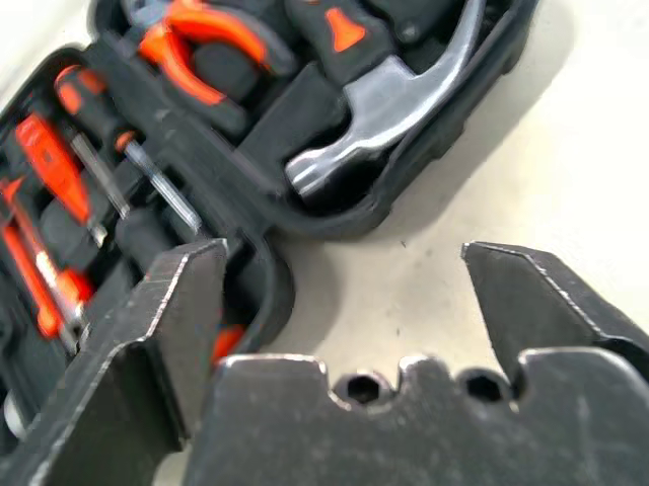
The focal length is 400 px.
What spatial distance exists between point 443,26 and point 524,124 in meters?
0.052

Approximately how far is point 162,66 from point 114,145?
0.049 meters

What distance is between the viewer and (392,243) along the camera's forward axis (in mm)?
174

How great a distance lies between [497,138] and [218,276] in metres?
0.132

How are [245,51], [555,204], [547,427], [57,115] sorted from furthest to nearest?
1. [57,115]
2. [245,51]
3. [555,204]
4. [547,427]

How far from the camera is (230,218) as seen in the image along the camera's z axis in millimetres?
174

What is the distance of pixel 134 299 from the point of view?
2.64 inches

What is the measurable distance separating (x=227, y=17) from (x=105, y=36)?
85 mm

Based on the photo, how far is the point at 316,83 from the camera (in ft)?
0.565

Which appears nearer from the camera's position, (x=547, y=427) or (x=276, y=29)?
(x=547, y=427)

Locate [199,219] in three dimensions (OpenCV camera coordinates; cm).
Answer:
(-5.5, -1.0, 18.3)

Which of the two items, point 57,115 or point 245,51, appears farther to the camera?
point 57,115

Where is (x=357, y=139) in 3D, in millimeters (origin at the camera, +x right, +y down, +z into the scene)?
(14, -39, 153)

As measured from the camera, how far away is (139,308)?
0.065 m

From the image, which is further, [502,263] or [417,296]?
[417,296]

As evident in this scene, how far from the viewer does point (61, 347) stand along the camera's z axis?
0.199 m

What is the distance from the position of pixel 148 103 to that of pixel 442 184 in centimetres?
15.2

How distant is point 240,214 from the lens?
6.85 inches

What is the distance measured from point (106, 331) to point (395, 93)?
130 millimetres

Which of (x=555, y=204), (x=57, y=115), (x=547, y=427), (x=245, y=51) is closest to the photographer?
(x=547, y=427)

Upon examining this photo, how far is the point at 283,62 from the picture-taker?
0.599 ft

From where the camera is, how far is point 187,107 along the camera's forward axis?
193mm

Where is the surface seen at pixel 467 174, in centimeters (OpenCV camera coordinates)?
(6.2, -2.8, 16.8)
